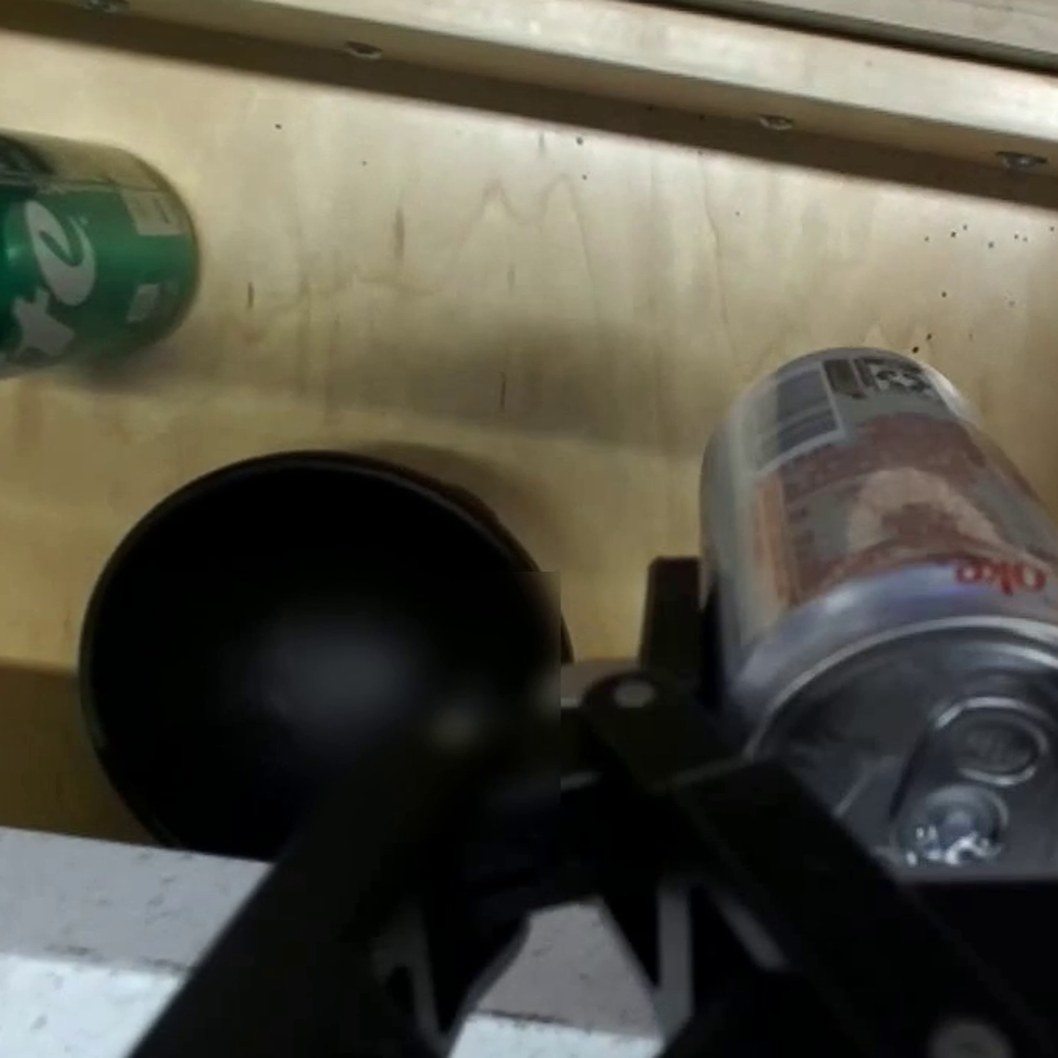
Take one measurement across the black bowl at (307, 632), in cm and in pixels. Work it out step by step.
Real span ≈ 11.5 cm
Opposite edges: (96, 752), (488, 512)
Span in pixels = √((488 − 96)² + (752 − 512)²) = 460 px
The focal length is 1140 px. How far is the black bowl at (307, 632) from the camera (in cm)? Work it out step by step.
Depth = focal length × real span ÷ span in pixels = 1140 × 11.5 ÷ 460 = 28.5 cm
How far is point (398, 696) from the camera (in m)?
0.319
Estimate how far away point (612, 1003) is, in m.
0.202
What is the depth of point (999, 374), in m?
0.321
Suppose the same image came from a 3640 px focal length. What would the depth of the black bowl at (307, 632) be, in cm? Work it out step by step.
Depth = focal length × real span ÷ span in pixels = 3640 × 11.5 ÷ 460 = 91.0 cm
